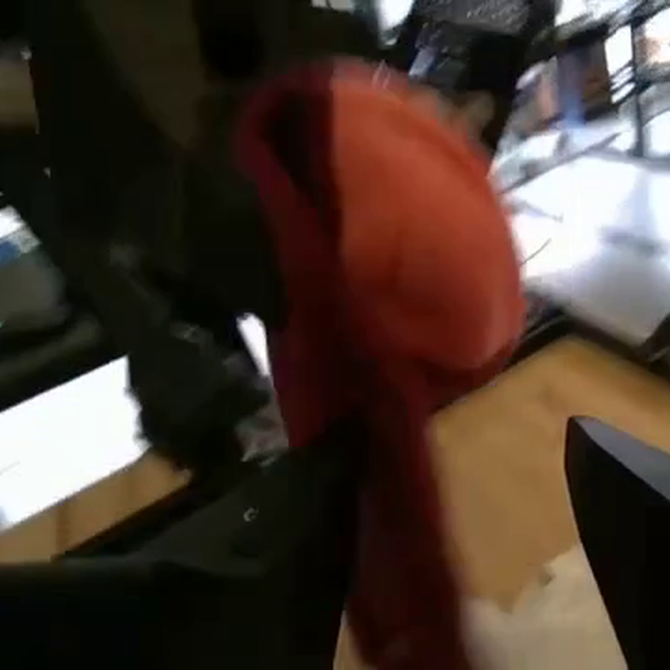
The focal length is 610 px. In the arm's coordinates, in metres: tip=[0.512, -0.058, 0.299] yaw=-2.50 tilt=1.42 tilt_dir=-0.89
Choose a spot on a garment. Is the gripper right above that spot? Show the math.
Garment: at (391, 296)
Where the gripper would land: (477, 437)
Offset right in the picture ≈ -0.007 m
Offset up in the picture ≈ 0.000 m
Picture right, in the arm's axes = (cos(yaw), sin(yaw)) = (cos(-2.50), sin(-2.50)) = (-0.801, -0.598)
Picture up, in the arm's axes = (-sin(yaw), cos(yaw)) = (0.598, -0.801)
Move = offset right * picture right + offset up * picture up = -0.007 * (-0.801, -0.598) + 0.000 * (0.598, -0.801) = (0.006, 0.004) m
Target = tip + move = (0.512, -0.058) + (0.006, 0.004) = (0.518, -0.054) m
Length of the move = sqrt(0.006^2 + 0.004^2) = 0.007 m
Lined up (within 0.02 m)? 0.007 < 0.02, so yes
